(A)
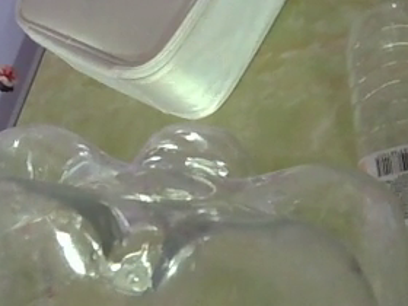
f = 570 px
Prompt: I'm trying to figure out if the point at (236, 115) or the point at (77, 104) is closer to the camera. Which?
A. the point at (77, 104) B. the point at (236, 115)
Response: B

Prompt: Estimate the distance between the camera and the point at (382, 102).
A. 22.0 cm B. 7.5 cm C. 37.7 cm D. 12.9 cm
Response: C

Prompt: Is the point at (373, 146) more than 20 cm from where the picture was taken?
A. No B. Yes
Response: B

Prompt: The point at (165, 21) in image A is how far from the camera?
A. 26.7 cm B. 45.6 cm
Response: B

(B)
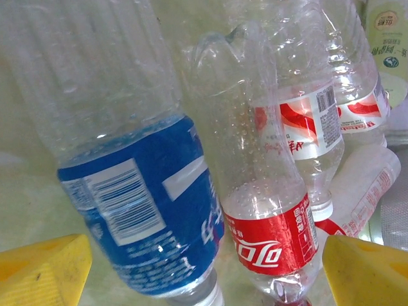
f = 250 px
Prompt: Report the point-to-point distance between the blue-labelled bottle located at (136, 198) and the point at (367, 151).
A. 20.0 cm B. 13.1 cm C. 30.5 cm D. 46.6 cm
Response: C

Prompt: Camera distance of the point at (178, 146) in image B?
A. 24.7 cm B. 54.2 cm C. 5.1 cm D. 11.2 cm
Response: D

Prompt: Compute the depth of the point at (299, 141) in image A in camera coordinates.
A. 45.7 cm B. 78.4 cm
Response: A

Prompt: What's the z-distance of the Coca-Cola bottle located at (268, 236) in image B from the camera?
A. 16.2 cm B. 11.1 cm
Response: A

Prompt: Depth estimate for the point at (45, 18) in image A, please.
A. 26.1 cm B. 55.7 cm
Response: B

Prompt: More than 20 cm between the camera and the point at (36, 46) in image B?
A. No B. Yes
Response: A

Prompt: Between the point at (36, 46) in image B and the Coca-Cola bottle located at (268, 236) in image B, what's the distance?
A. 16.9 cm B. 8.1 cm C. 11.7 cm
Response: A

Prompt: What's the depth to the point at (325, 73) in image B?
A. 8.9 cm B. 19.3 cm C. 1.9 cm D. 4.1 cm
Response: B

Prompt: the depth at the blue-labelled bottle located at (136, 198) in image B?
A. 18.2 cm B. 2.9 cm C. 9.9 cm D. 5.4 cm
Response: C

